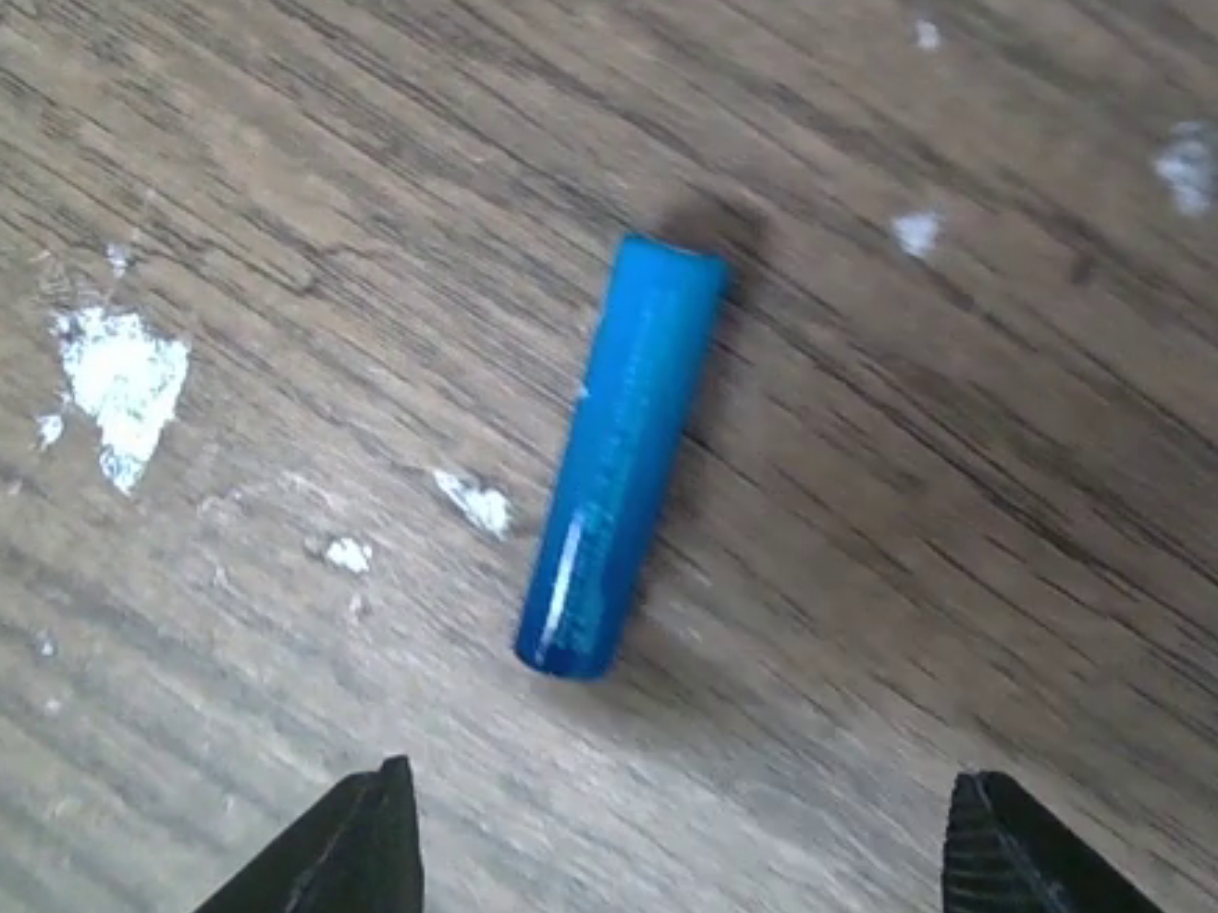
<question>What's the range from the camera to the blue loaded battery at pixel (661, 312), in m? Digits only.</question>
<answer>0.097</answer>
